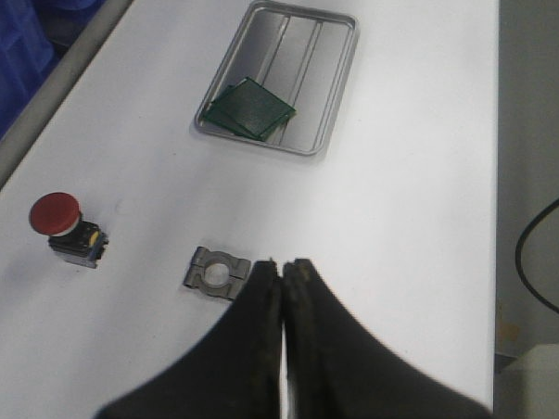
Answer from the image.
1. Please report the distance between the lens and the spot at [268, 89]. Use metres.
around 0.531 metres
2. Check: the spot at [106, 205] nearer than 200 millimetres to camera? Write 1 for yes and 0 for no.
0
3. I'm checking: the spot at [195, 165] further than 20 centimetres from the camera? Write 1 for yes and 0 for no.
1
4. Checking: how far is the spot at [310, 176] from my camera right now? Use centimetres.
around 47.1 centimetres
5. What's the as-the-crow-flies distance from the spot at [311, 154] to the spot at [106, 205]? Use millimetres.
around 215 millimetres
